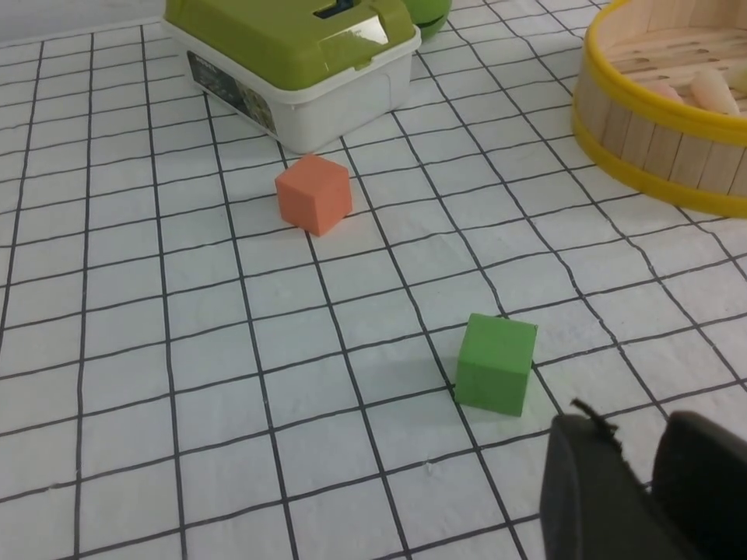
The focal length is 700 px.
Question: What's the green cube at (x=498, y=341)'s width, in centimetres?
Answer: About 3.4 centimetres

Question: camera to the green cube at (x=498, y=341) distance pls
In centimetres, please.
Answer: About 34.7 centimetres

